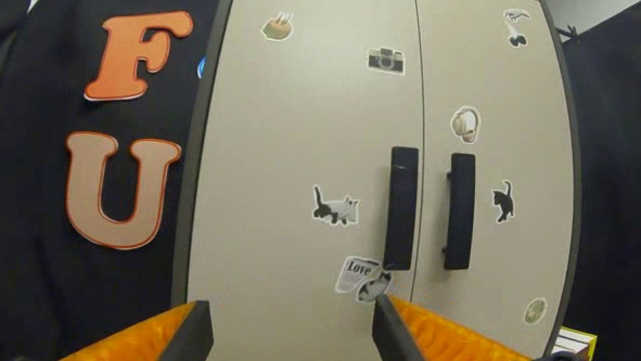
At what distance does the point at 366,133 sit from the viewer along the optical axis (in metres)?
0.412

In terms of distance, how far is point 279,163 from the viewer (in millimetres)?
395

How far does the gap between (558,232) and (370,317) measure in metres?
0.311

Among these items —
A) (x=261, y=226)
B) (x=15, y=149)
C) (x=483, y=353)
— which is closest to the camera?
(x=483, y=353)

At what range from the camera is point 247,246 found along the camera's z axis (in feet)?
1.243

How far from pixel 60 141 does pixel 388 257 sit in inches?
32.65

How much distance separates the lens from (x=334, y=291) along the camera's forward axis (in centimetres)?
38.6

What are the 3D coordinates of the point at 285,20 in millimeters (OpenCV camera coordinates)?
(-44, -246, 421)

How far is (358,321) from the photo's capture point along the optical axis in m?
0.384

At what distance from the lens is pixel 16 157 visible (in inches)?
24.85

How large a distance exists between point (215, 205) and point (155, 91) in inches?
21.81

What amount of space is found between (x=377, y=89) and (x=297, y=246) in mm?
240

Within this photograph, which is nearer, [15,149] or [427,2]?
[427,2]

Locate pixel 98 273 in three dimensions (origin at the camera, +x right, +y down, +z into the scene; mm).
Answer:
(-542, 282, 710)

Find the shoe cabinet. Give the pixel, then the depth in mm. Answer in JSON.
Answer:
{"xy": [295, 183], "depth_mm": 395}

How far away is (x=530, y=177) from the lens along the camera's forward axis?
43.3 cm

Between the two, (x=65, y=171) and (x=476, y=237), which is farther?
(x=65, y=171)

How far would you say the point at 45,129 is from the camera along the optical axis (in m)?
0.688
